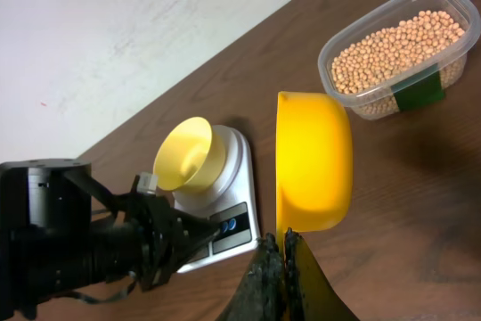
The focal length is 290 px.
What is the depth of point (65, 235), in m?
0.26
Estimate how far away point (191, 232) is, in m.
0.36
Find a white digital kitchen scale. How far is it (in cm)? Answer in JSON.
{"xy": [222, 204], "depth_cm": 41.2}
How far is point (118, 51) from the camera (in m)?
0.64
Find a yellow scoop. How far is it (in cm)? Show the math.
Location: (191, 156)
Endpoints: (161, 188), (215, 133)
Apparent size = √((215 − 161)² + (188 − 133)²) = 77 px
Actual size ≈ 11.5 cm
Distance from the camera = focal length × actual size / apparent size = 290 × 11.5 / 77 = 43.3 cm
